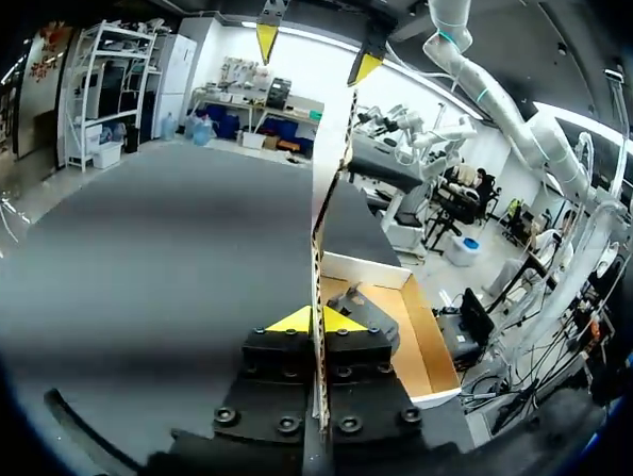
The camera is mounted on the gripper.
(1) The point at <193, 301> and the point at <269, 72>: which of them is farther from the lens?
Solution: The point at <269, 72>.
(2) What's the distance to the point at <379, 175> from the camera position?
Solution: About 4.5 feet.
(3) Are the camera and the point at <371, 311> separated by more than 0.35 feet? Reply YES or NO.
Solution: YES.
